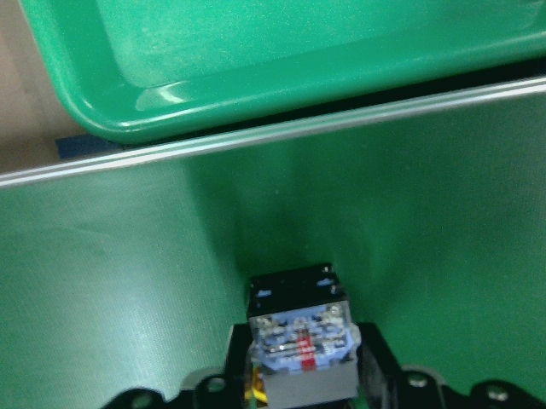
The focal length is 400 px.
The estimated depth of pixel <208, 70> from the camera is 18.4 cm.
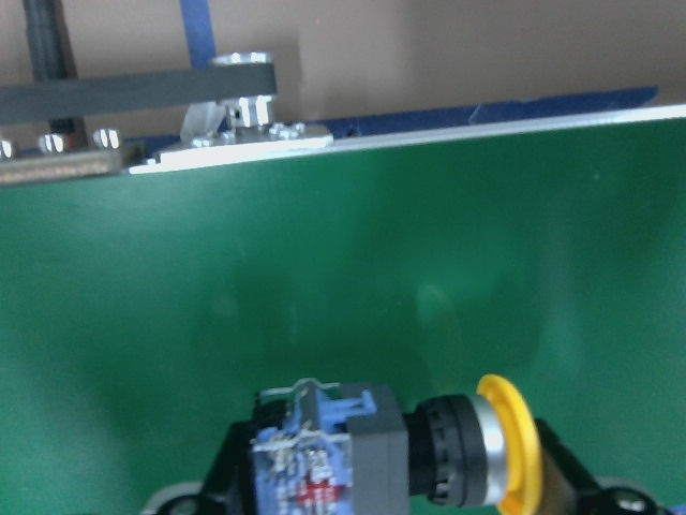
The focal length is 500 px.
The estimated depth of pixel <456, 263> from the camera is 14.9 cm.
